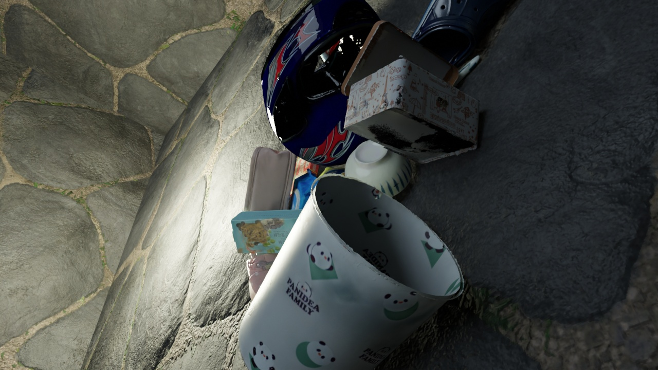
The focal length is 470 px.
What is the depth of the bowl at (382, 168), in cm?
80.8
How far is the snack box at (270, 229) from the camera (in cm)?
93.7
